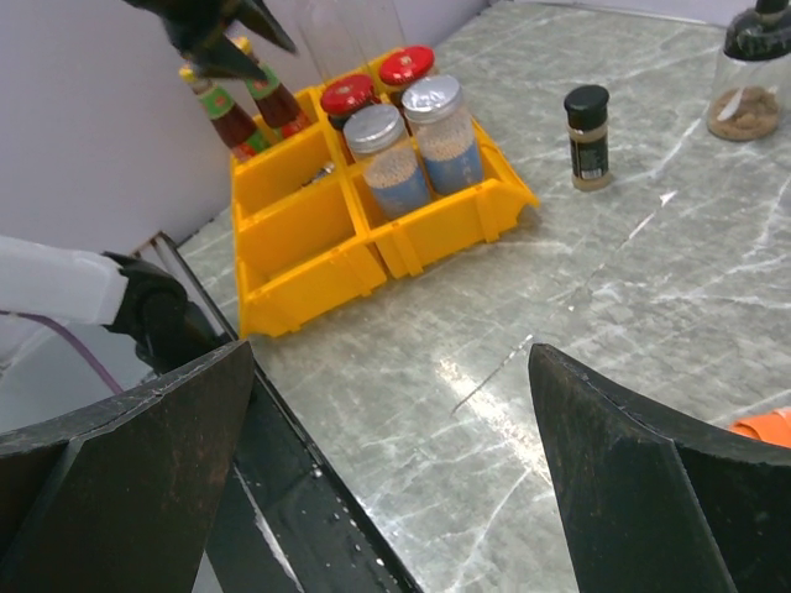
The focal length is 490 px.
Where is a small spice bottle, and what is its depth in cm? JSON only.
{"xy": [586, 101], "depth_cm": 45.2}
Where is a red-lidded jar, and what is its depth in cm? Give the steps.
Location: (410, 62)
Opposite edges: (390, 87), (429, 47)
Size in pixels = √((429 − 390)² + (87 − 47)²) = 56 px
Actual size ≈ 6.3 cm
Depth = focal length × actual size ÷ size in pixels = 490 × 6.3 ÷ 56 = 55.1 cm
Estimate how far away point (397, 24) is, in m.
0.62
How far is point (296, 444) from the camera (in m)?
0.46
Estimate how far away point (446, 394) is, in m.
0.44
